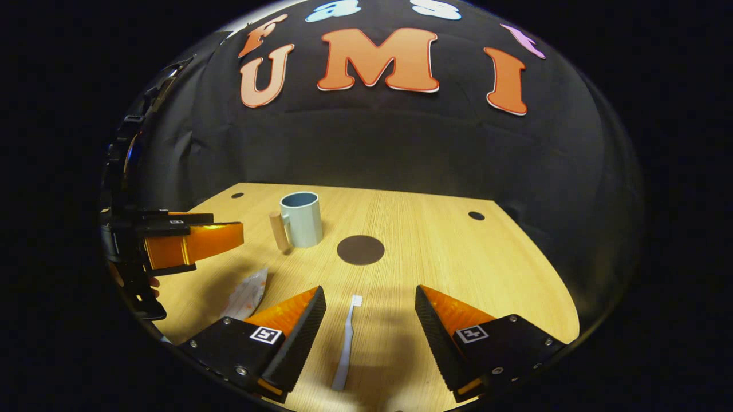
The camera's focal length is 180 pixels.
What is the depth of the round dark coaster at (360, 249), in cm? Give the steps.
Physical span: about 8.8 cm
Edge pixels: (337, 250), (384, 250)
Span in pixels = 384 - 337 = 47 px
Depth = focal length * physical span / span in pixels = 180 * 8.8 / 47 = 33.7 cm
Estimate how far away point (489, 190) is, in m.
0.537
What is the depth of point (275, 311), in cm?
9.3
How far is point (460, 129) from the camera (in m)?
0.438
